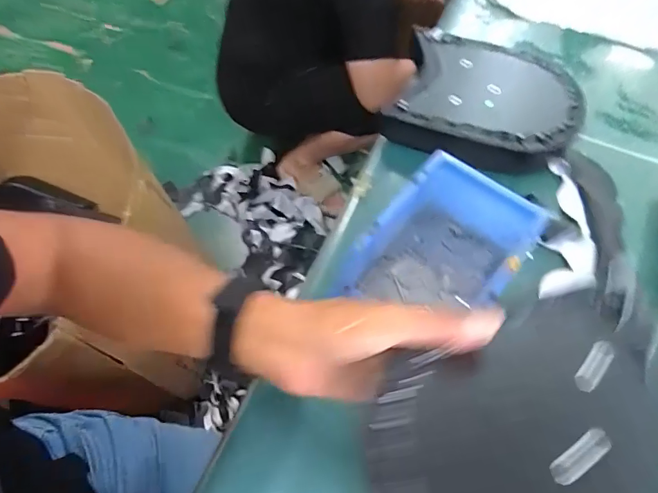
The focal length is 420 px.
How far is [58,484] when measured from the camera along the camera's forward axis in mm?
417

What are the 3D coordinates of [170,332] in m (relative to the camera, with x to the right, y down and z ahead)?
(-0.106, 0.058, 0.284)

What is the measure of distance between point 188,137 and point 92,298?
4.134ft

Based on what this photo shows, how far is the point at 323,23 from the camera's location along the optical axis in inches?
48.92

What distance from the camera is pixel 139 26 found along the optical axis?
175.5 cm

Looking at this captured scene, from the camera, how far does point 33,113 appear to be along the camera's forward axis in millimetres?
968

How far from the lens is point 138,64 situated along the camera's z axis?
1706mm

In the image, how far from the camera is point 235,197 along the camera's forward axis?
1298mm

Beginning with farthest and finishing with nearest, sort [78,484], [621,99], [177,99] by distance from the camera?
1. [177,99]
2. [621,99]
3. [78,484]

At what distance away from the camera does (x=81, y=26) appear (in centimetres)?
179.6

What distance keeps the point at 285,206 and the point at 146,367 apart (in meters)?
0.59

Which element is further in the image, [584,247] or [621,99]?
[621,99]

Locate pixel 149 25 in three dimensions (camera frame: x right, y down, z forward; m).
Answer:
(-0.731, -0.900, 1.744)

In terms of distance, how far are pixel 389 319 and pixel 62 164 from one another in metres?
1.08

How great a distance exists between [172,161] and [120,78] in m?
0.46

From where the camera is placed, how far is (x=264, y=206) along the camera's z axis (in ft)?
4.00

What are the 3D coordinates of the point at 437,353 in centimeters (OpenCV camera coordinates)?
(5.9, 5.8, 22.9)

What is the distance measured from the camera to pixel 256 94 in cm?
131.0

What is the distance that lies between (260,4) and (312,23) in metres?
0.17

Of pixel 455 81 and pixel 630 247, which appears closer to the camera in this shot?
pixel 630 247

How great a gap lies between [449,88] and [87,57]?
67.80 inches

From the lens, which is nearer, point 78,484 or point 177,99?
point 78,484

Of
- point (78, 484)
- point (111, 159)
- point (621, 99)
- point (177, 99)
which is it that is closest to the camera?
point (78, 484)
